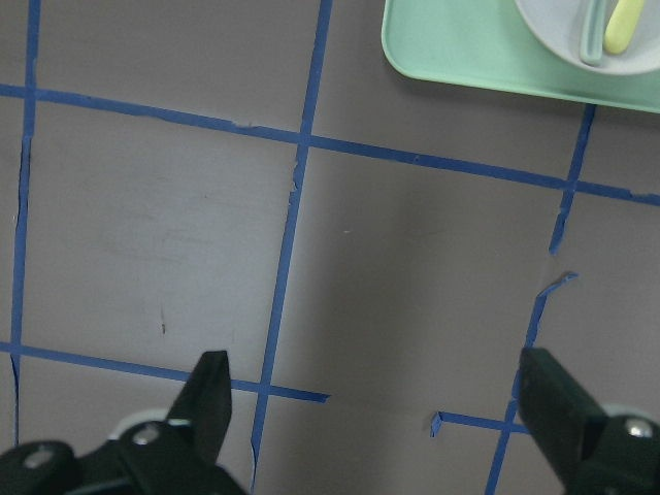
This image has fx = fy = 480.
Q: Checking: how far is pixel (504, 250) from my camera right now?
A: 43.6 cm.
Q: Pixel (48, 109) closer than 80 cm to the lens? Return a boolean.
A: True
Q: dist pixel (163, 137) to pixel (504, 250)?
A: 31.7 cm.
